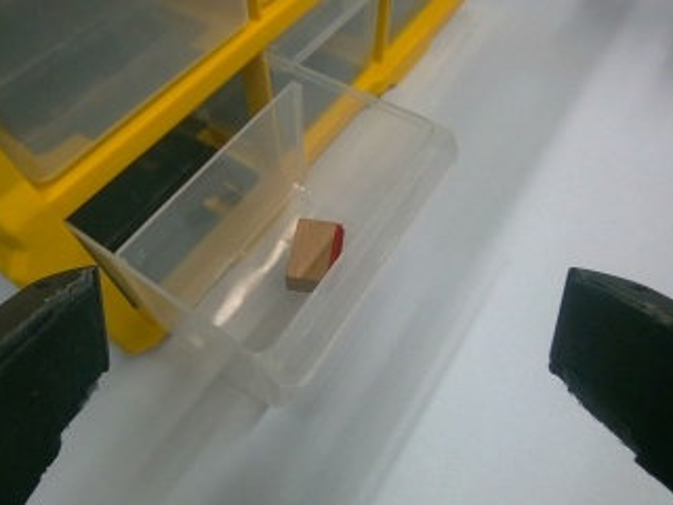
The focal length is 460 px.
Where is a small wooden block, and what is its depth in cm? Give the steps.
Position in the image: (316, 245)
Edges: (306, 290), (322, 221)
Size in pixels = sqrt((322 - 306)^2 + (290 - 221)^2) = 71 px
True size ≈ 3.8 cm
Depth = focal length * true size / size in pixels = 460 * 3.8 / 71 = 24.6 cm
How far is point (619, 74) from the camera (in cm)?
34.3
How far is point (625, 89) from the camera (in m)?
0.334
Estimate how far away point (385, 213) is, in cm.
15.9
